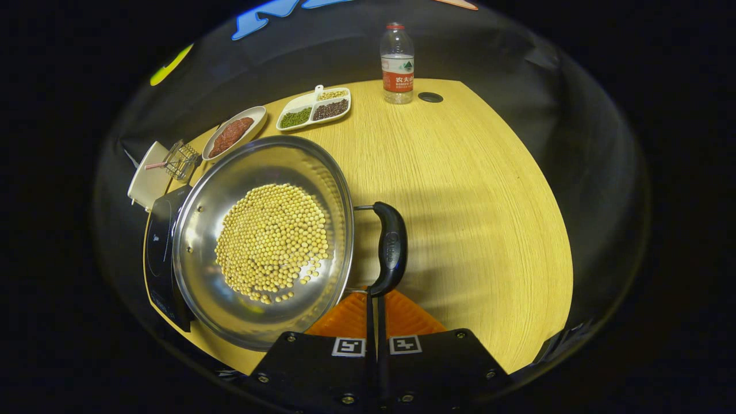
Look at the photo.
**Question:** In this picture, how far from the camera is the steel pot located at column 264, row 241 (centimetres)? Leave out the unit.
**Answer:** 20.1

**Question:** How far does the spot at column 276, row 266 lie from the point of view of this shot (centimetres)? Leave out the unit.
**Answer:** 18.6

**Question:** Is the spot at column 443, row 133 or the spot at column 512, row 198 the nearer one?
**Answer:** spot at column 512, row 198

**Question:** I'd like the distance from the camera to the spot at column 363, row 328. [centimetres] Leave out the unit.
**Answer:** 8.2

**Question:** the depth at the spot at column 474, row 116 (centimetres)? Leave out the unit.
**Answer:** 27.5

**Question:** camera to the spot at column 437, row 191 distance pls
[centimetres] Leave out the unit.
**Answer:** 21.3

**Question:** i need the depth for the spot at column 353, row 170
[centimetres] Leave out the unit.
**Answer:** 24.3

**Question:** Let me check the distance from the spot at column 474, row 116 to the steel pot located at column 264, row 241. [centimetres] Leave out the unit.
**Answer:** 43.3

